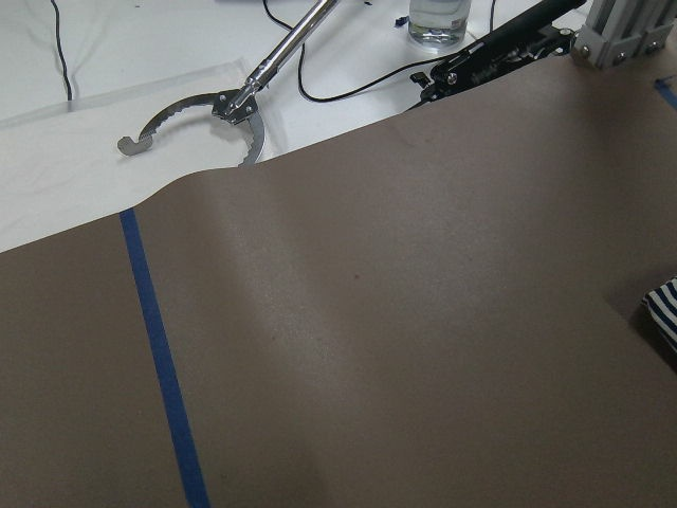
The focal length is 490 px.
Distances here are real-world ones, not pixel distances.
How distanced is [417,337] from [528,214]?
11.5 centimetres

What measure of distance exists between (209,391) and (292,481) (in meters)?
0.065

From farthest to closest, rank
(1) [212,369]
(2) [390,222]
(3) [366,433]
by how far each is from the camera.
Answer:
(2) [390,222], (1) [212,369], (3) [366,433]

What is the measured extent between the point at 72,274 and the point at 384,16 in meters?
0.502

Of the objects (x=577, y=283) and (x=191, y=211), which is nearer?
(x=577, y=283)

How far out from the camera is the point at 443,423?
0.250 metres

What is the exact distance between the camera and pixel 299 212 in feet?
1.080

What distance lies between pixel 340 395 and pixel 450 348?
6.6 centimetres

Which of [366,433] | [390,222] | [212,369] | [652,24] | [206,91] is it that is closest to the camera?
[366,433]

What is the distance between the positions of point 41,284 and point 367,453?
8.93 inches

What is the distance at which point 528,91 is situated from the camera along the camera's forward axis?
380 mm

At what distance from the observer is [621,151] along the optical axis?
0.342 metres

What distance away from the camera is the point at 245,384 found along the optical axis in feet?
0.876

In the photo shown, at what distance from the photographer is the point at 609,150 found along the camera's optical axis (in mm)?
343

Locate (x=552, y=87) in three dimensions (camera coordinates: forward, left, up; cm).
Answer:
(38.0, -16.5, 13.1)

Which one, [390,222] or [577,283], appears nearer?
[577,283]

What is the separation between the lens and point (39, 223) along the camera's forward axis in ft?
1.536

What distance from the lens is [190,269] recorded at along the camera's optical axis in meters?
0.309

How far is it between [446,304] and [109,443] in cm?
19.7

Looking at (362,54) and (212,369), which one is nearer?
(212,369)

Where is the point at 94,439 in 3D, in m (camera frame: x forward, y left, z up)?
(0.256, 0.127, -0.095)

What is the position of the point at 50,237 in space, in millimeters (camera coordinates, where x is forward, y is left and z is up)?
(330, 194, 13)

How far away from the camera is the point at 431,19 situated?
564 millimetres
